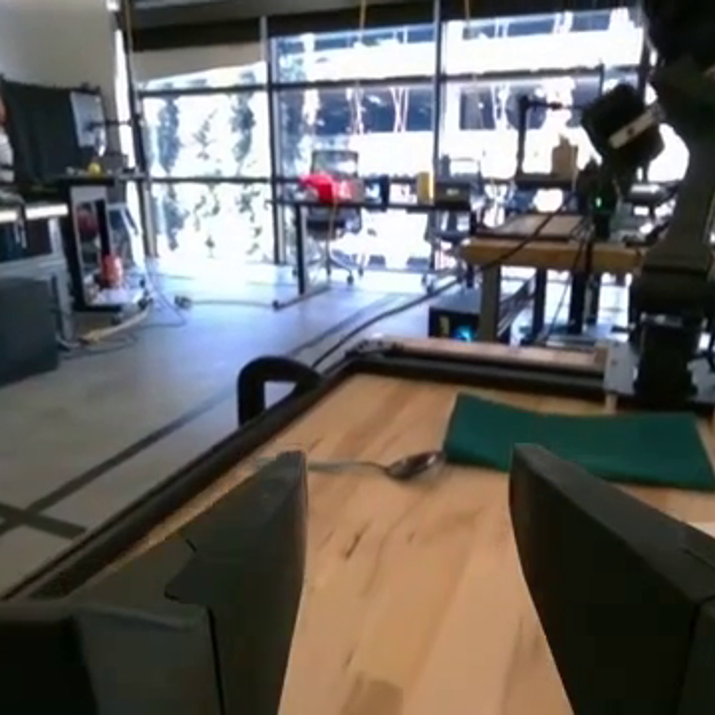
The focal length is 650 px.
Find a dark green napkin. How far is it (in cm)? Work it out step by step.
Location: (642, 447)
Edge pixels: (447, 427), (706, 453)
Size in pixels = √((706 - 447)² + (453 - 427)²) = 260 px
Actual size ≈ 23.0 cm
Distance = focal length × actual size / size in pixels = 650 × 23.0 / 260 = 57.5 cm
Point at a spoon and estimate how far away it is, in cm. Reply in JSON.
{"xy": [416, 463], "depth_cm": 56.5}
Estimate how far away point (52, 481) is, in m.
2.374
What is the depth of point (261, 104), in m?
4.930
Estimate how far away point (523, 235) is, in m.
2.190
